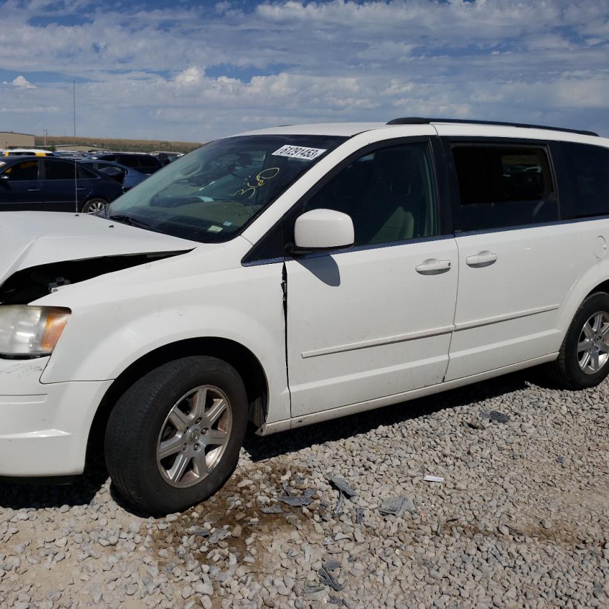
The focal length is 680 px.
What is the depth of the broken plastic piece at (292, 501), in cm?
355.1
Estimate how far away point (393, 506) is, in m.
3.541
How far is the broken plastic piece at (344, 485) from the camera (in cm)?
369.7
